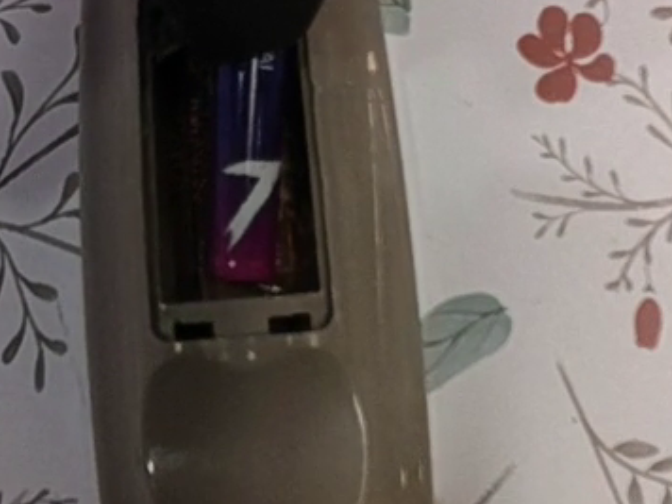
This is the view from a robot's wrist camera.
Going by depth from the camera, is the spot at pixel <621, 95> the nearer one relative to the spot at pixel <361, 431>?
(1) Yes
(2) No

(2) No

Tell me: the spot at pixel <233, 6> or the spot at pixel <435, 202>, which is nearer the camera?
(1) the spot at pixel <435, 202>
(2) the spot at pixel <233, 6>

(2) the spot at pixel <233, 6>

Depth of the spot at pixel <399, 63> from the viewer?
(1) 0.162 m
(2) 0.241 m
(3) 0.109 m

(3) 0.109 m

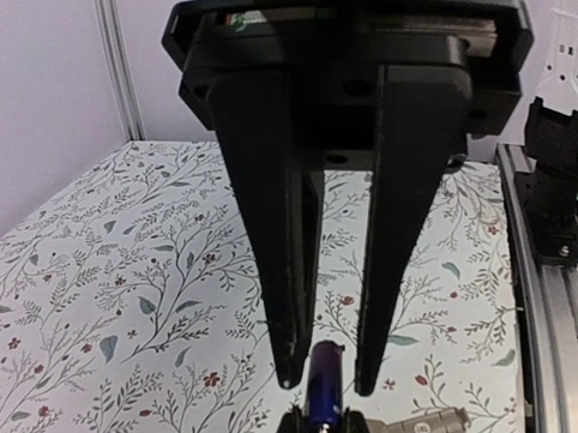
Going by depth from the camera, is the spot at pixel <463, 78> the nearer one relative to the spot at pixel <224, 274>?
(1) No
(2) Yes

(2) Yes

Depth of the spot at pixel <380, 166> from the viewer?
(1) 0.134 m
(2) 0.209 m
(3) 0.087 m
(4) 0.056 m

(3) 0.087 m

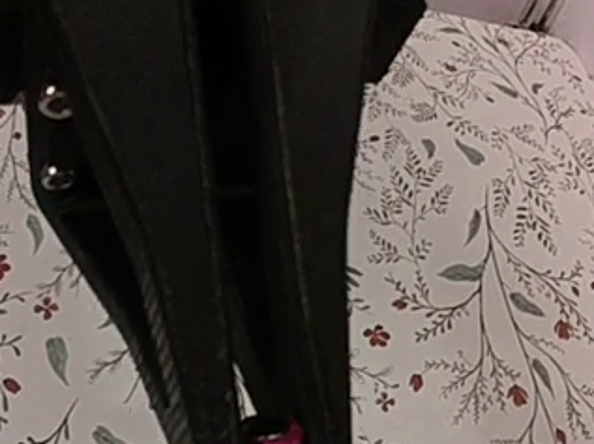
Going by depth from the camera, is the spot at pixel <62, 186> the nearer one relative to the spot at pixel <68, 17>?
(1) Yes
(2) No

(2) No

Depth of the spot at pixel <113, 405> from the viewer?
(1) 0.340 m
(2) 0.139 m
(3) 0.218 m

(1) 0.340 m

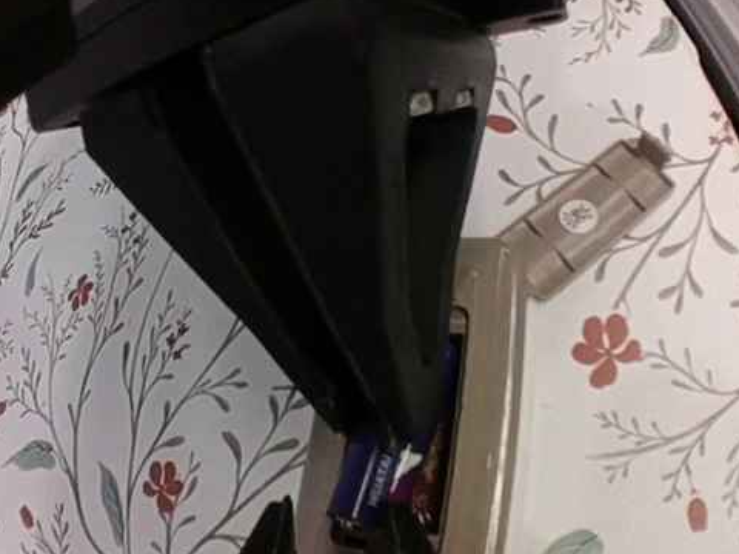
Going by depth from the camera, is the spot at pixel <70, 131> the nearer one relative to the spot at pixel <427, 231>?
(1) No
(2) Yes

(1) No

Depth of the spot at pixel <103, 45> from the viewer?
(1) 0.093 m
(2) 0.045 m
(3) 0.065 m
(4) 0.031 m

(3) 0.065 m

